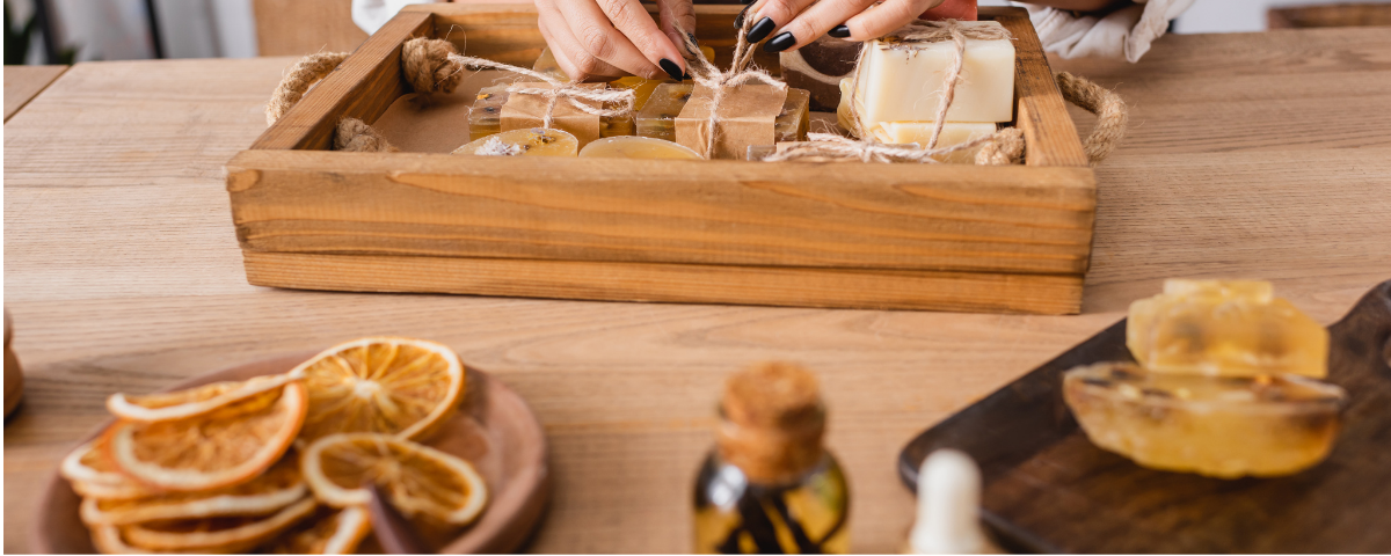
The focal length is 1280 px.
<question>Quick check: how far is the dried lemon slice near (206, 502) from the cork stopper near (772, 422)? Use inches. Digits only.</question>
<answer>6.4</answer>
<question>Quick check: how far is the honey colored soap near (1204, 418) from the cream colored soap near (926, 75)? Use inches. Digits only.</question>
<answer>9.9</answer>
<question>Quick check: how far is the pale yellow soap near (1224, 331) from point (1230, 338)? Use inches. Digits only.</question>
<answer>0.1</answer>
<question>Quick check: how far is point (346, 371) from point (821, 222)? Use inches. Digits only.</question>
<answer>7.1</answer>
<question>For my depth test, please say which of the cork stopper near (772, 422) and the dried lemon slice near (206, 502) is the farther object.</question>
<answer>dried lemon slice</answer>
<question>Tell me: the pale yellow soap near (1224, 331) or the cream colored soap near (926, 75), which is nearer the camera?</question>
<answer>pale yellow soap</answer>
